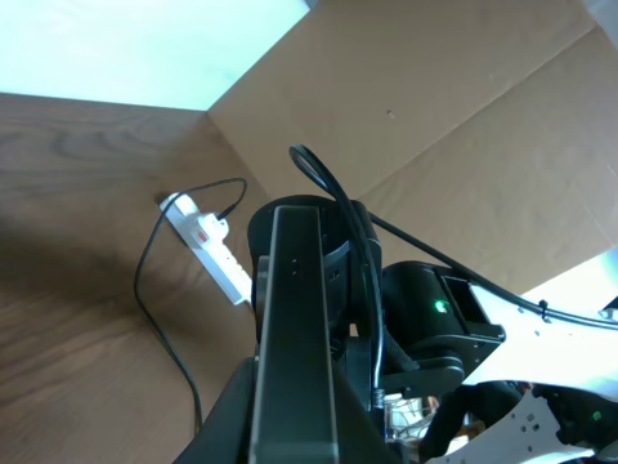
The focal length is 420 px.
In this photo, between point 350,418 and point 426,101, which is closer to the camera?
point 350,418

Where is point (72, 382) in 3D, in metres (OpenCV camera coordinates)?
(-0.226, 0.143, 0.391)

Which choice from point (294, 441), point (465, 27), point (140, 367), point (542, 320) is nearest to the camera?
point (294, 441)

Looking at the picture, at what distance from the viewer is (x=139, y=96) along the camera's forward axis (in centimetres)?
78.8

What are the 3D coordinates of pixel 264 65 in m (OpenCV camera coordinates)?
(-0.108, -0.403, 1.008)

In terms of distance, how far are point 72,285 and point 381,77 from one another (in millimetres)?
766

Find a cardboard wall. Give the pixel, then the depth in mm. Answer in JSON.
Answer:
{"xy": [504, 142], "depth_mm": 914}

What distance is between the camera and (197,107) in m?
1.022

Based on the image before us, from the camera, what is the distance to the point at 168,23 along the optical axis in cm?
66.0

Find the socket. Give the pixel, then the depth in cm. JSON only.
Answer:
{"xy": [211, 241], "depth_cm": 66.6}

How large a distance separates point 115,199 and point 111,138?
0.453ft

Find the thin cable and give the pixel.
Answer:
(146, 311)

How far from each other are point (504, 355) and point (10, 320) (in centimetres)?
41.6

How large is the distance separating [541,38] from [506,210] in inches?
14.14

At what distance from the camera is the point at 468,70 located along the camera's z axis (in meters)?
0.897

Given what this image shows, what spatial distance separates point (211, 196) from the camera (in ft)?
2.758

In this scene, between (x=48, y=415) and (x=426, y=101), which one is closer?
(x=48, y=415)

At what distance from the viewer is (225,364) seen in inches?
22.94

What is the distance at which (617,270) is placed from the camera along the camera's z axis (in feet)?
9.567

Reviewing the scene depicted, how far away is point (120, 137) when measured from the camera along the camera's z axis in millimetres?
698
